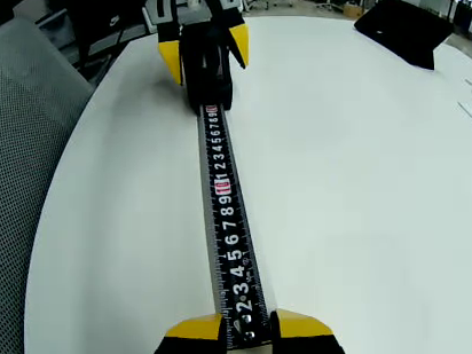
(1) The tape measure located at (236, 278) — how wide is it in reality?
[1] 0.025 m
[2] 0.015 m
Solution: 1
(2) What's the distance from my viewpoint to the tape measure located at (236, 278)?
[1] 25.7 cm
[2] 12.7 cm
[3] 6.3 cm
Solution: 2
